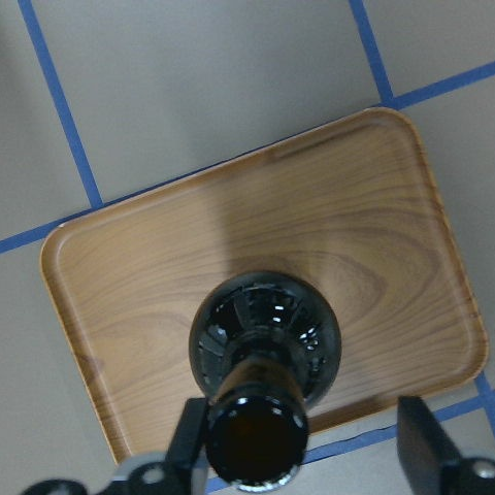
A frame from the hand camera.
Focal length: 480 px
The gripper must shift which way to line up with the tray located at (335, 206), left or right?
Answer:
right
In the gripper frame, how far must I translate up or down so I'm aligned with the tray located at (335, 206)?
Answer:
up 2.7 in
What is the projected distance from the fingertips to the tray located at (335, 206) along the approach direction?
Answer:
8.7 in
